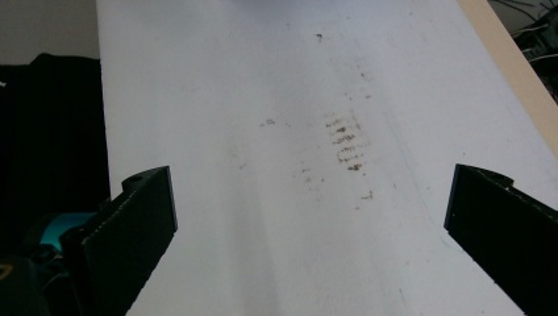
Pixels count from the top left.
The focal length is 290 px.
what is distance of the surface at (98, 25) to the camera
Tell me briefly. 33.2 cm or so.
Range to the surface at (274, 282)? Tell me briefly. Close to 25.2 cm.
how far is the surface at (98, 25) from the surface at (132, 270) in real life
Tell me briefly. roughly 36.2 cm
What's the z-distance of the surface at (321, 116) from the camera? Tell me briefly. That's 32.4 cm.
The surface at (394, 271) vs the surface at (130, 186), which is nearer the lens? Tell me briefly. The surface at (130, 186) is nearer the lens.
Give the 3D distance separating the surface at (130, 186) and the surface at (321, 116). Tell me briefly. approx 26.6 cm
